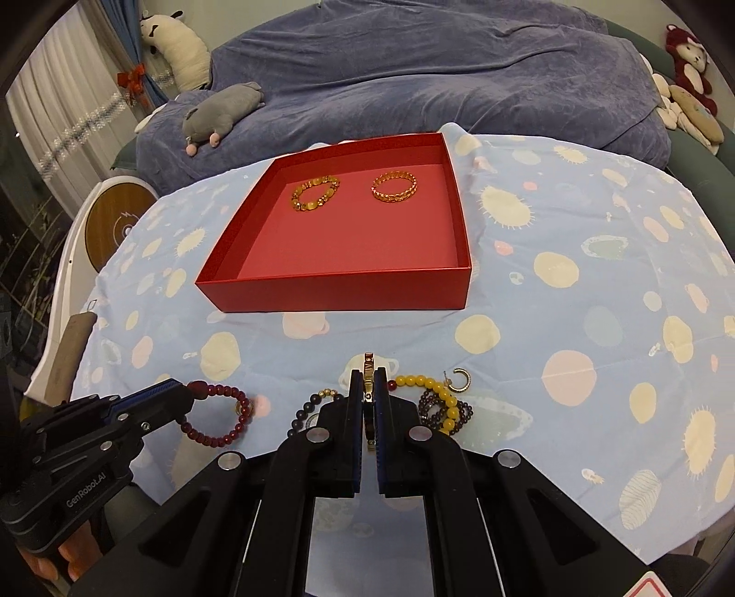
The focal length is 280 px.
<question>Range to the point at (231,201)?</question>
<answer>411 mm.</answer>
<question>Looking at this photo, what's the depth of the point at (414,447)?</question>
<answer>74 mm.</answer>
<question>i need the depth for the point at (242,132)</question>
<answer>847 mm.</answer>
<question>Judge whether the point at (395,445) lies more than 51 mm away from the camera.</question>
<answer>Yes.</answer>
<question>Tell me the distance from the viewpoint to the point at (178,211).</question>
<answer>467 mm.</answer>
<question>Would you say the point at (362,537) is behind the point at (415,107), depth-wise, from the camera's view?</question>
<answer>No.</answer>
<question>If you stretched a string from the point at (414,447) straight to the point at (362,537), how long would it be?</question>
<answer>128 mm.</answer>
